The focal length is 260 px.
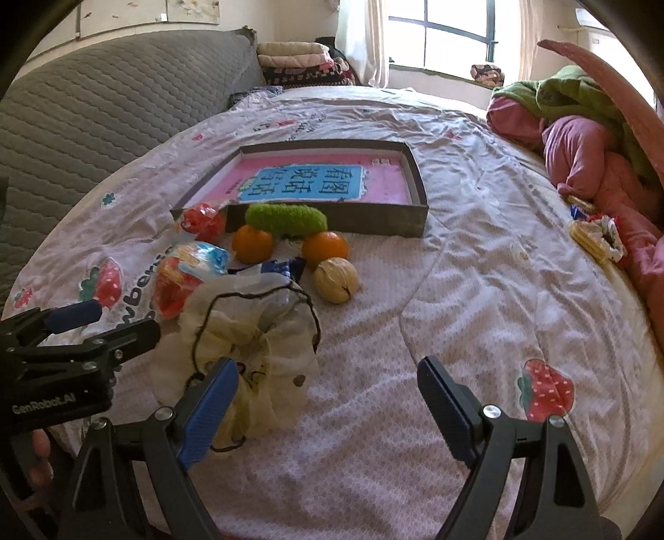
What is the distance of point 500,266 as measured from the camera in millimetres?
217

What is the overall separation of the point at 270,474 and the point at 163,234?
31.4 cm

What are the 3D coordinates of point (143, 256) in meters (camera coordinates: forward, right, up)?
(0.251, -0.229, 0.041)

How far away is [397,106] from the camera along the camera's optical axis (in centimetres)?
68.4

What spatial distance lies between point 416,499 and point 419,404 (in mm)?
60

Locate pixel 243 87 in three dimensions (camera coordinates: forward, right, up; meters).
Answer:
(1.113, -0.523, 1.231)

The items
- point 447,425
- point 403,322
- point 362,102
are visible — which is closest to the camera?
point 447,425

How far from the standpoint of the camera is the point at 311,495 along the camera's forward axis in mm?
105

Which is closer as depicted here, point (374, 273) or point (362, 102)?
point (374, 273)

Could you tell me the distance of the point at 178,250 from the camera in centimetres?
17.3

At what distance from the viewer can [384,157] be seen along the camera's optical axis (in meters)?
0.385

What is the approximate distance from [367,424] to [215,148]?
601 millimetres

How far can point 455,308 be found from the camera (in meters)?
0.184

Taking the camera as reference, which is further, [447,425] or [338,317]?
[338,317]

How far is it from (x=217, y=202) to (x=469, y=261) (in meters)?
0.256

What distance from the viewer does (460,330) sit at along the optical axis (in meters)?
0.169

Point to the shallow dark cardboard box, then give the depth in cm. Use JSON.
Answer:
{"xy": [374, 220], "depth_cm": 24.5}

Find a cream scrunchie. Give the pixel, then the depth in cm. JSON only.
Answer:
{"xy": [249, 344], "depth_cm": 13.6}

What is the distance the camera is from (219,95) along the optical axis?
3.100 feet
